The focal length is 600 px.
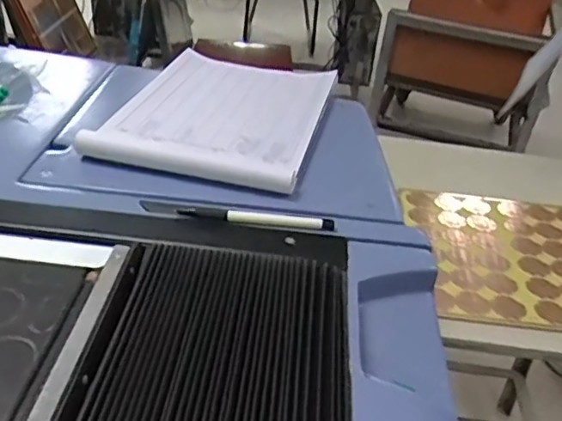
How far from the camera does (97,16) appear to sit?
8.695ft

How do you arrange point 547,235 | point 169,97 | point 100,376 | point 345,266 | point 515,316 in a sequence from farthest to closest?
point 547,235
point 515,316
point 169,97
point 345,266
point 100,376

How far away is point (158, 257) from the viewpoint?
1.574ft

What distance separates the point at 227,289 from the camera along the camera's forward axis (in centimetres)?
45.1

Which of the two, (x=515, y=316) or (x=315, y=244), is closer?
(x=315, y=244)

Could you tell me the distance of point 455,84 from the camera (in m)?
2.310

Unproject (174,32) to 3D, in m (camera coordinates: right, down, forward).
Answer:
(-0.447, -0.745, 2.503)

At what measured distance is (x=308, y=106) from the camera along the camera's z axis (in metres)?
0.700

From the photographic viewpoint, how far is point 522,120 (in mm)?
2295

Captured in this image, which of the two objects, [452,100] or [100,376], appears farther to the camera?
[452,100]

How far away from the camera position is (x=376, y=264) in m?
0.492

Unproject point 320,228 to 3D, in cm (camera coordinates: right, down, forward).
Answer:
(3.4, 1.5, 52.2)

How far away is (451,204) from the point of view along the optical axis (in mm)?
981

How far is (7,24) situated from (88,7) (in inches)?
25.14

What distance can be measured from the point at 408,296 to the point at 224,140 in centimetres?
25.7

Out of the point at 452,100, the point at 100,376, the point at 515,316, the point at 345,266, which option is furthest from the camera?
the point at 452,100

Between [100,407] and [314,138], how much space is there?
0.383 m

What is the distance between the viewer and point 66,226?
520mm

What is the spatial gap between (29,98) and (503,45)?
1726 mm

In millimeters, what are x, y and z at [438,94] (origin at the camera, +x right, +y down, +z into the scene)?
(639, -469, 2431)

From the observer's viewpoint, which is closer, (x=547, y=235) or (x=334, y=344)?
(x=334, y=344)

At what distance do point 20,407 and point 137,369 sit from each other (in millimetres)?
71

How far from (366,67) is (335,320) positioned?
98.43 inches
